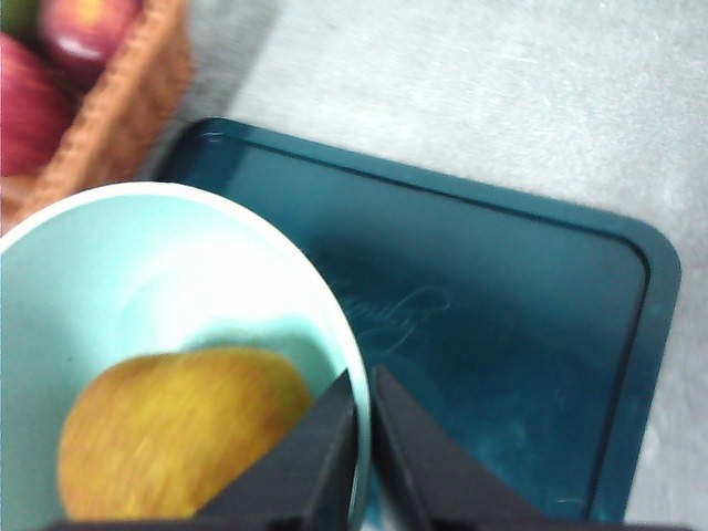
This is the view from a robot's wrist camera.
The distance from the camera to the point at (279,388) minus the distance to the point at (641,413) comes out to -7.1 cm.
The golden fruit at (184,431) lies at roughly 11.3 cm from the camera.
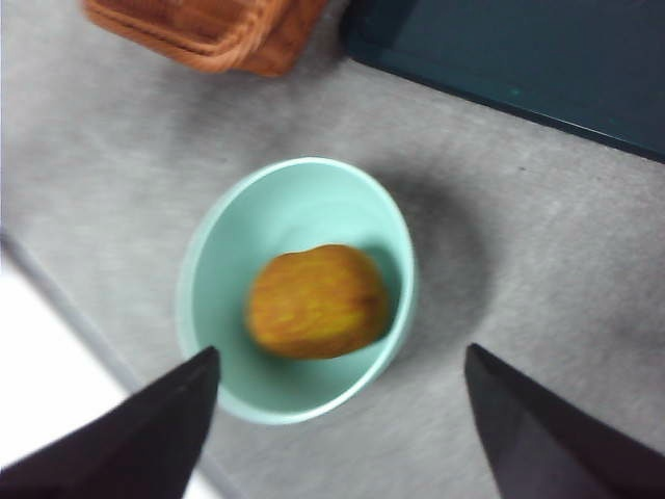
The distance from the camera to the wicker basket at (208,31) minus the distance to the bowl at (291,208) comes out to 9.0 cm.
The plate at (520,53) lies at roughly 24.8 cm from the camera.
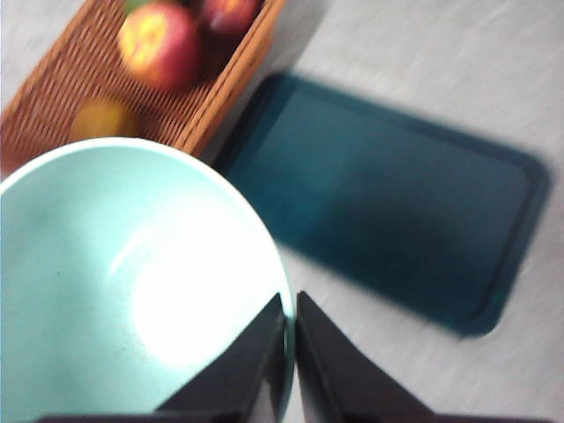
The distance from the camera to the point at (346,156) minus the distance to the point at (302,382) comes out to 24.2 cm.
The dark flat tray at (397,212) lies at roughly 32.4 cm from the camera.
